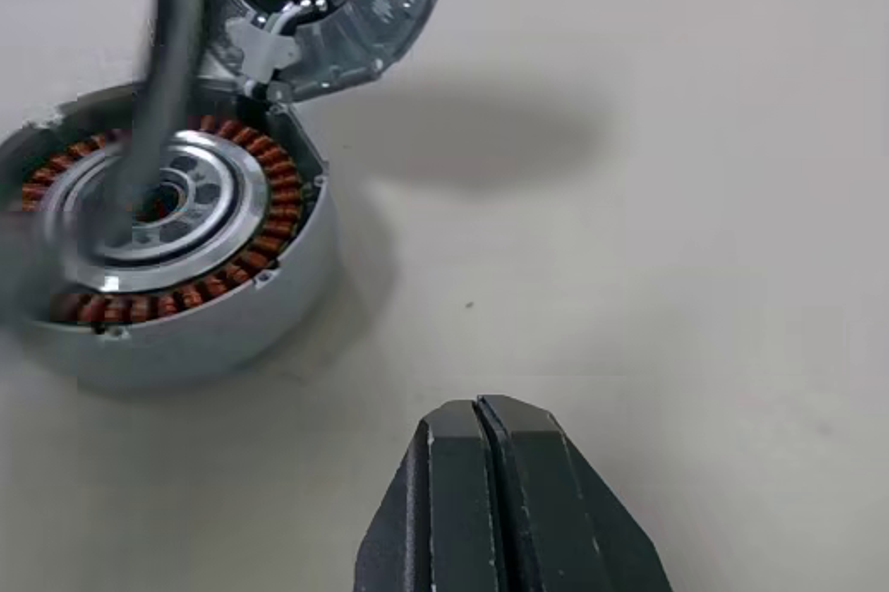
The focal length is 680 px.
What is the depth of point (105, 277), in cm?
13.7
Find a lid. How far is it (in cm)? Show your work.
Pixel: (321, 9)
Endpoints: (225, 18), (426, 18)
Apparent span = 426 − 225 = 201 px
Actual span ≈ 4.8 cm
Distance = focal length × actual span ÷ apparent span = 680 × 4.8 ÷ 201 = 16.2 cm
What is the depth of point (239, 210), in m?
0.14
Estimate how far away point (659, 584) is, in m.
0.07
